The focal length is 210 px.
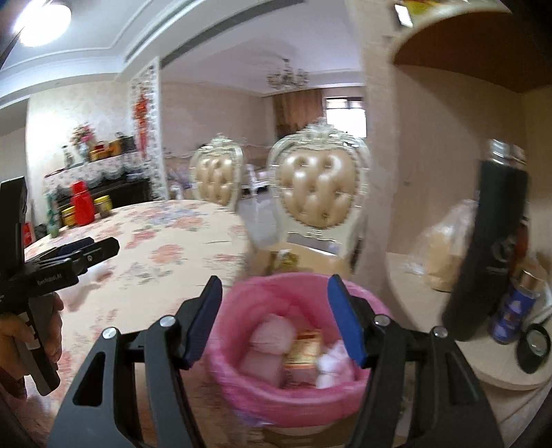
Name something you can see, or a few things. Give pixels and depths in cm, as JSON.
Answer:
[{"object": "corner shelf", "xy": [414, 310], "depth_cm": 22.3}, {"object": "pink-lined bin", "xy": [241, 385], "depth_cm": 16.0}]

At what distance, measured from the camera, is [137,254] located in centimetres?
47.8

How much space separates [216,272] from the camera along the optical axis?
394 millimetres

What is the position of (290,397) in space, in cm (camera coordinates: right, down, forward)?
(1.3, 15.4, 14.5)

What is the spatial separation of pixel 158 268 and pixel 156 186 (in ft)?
8.62

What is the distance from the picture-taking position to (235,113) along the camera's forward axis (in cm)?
452.0

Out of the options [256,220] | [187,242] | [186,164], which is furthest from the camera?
[186,164]

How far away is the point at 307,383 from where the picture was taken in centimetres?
27.5

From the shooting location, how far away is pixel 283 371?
281 mm

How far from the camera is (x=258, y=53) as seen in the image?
2.67m

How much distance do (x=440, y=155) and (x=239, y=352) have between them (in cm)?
44.6

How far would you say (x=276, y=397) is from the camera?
14.7 centimetres

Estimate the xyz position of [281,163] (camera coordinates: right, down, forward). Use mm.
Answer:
(28, -323, 1051)

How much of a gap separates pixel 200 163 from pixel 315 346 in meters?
1.52

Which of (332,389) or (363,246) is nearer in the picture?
(332,389)

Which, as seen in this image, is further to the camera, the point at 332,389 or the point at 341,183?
the point at 341,183

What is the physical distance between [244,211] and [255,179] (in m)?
1.08

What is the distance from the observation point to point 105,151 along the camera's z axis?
6.781 ft
